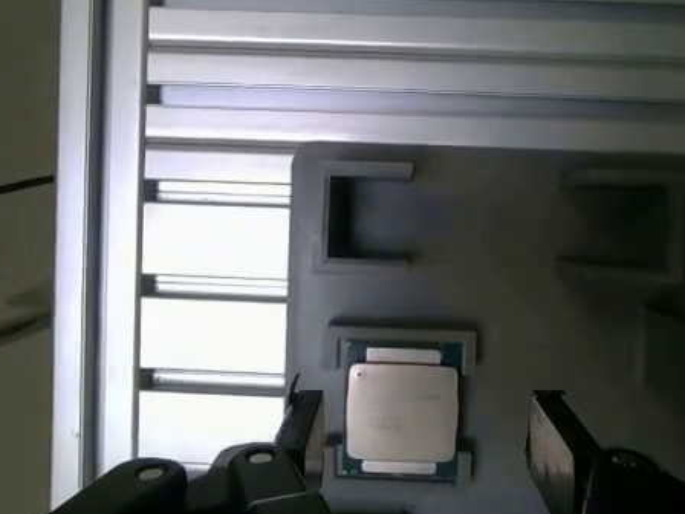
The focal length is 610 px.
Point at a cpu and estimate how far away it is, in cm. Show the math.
Pixel: (405, 413)
Edges: (396, 477), (403, 333)
Apparent size = √((403 − 396)² + (477 − 333)²) = 144 px
Real size ≈ 5.6 cm
Distance from the camera = focal length × real size / apparent size = 610 × 5.6 / 144 = 23.7 cm
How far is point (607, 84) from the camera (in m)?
0.246
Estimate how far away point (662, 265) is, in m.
0.208
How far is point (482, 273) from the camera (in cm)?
24.3
